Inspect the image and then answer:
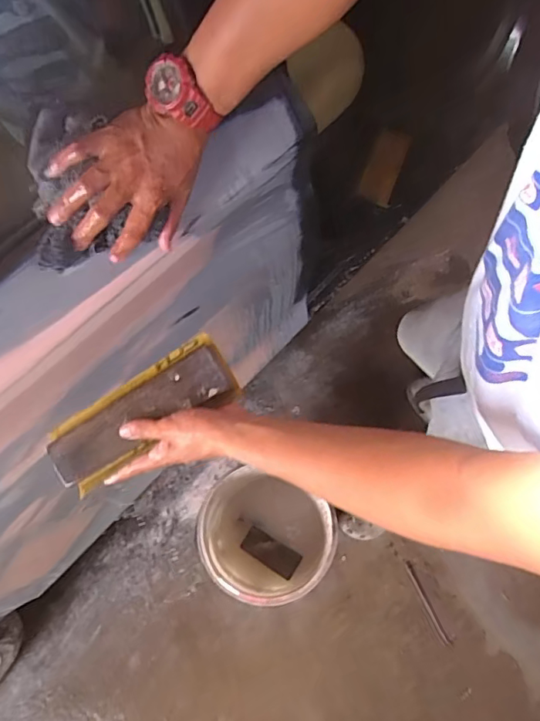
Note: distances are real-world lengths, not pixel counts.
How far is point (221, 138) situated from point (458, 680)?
4.444 feet

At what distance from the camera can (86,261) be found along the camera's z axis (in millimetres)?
543

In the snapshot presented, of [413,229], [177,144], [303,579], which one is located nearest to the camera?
[177,144]

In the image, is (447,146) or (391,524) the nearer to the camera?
(391,524)

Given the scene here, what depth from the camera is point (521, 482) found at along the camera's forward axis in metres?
0.351

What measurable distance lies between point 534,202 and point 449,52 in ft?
3.941

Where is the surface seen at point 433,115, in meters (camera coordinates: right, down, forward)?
(0.442, -0.661, 1.405)

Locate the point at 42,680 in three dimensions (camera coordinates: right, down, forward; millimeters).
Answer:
(-571, 801, 1305)

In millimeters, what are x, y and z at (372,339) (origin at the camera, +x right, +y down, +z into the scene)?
(307, -63, 1552)

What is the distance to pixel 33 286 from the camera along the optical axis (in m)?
0.525

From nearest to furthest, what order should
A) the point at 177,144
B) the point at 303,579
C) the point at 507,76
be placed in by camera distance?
the point at 177,144 < the point at 303,579 < the point at 507,76

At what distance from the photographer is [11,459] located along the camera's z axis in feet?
2.113

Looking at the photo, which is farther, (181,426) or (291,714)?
(291,714)

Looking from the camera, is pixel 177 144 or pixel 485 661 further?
pixel 485 661

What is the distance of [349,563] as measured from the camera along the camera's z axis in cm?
139.3

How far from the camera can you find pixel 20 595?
926mm

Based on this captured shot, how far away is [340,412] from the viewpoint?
1556 millimetres

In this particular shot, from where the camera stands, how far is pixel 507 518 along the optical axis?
0.357 meters

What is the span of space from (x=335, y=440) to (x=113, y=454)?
27.2 cm

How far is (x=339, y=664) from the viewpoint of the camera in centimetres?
132.1

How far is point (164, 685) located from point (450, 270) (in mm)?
1417

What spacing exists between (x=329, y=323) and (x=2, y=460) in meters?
1.132

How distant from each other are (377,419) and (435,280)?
0.476 metres
